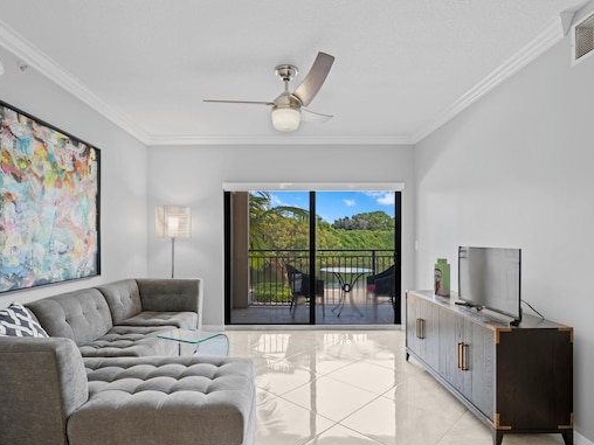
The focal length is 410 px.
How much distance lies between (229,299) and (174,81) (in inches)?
124

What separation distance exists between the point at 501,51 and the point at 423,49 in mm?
566

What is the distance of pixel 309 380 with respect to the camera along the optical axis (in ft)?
11.9

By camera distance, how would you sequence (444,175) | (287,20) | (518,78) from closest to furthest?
(287,20) → (518,78) → (444,175)

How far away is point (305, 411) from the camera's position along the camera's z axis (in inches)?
118

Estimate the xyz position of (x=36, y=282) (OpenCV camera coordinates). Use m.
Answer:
(-1.88, 0.43, 2.94)

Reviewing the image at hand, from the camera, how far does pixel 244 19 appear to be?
2.50 metres

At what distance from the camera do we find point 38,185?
2948 millimetres

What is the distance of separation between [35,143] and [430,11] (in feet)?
9.14

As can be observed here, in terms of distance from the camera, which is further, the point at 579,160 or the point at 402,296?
the point at 402,296

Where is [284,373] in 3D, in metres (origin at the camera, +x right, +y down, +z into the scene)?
(-0.12, 1.38, 3.81)

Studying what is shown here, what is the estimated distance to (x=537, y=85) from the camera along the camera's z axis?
2.94m

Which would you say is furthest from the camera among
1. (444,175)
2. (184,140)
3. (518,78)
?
(184,140)

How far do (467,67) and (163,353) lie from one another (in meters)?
3.22

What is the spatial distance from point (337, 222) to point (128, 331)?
3173mm

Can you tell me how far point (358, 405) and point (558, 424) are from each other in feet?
4.13

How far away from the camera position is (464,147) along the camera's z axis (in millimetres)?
4057

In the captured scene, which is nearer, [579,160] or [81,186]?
[579,160]

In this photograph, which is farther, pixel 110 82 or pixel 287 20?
pixel 110 82

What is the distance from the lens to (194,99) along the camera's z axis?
13.0 ft

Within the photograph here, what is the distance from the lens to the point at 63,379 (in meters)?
1.69

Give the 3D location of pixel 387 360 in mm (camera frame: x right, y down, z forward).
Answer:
(924, 1412, 4277)

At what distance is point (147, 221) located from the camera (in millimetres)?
5476
